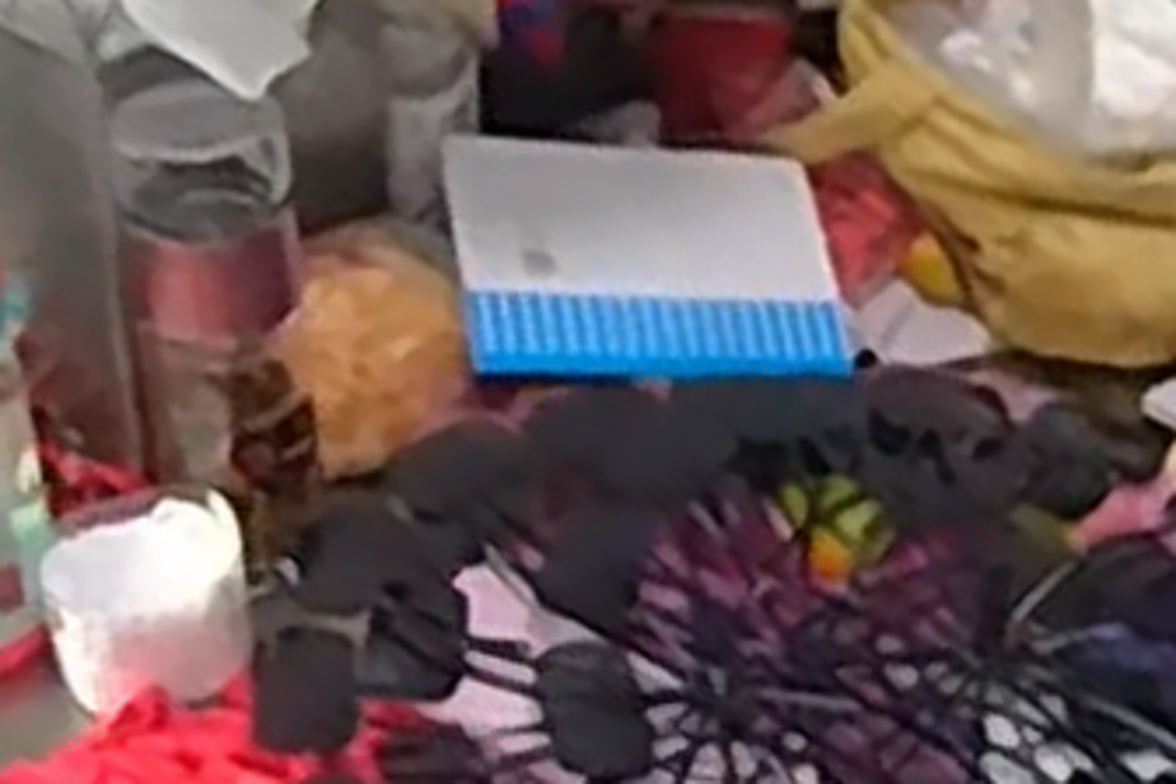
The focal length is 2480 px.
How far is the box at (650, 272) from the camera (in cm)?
106.9
